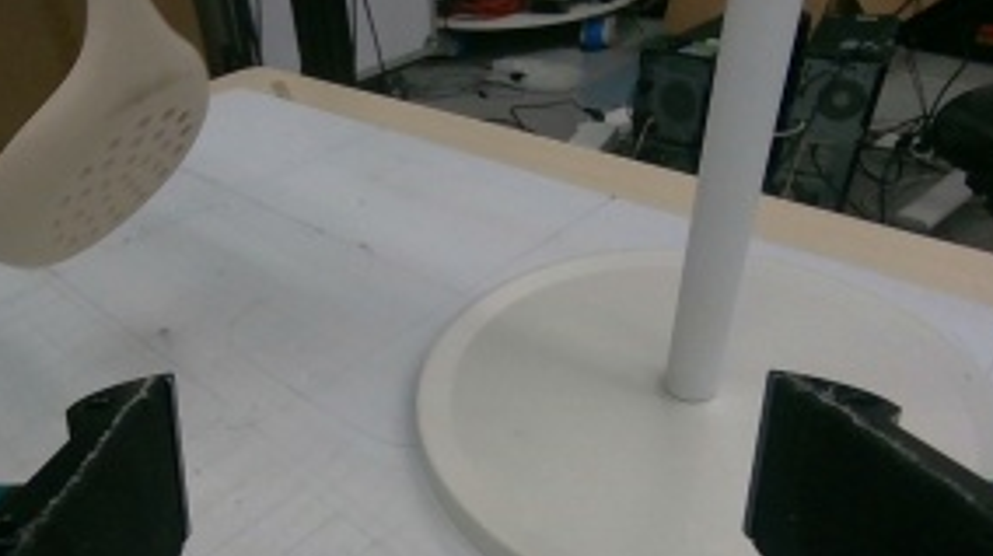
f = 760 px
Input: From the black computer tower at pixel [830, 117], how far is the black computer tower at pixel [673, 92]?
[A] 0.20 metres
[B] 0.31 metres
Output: [B]
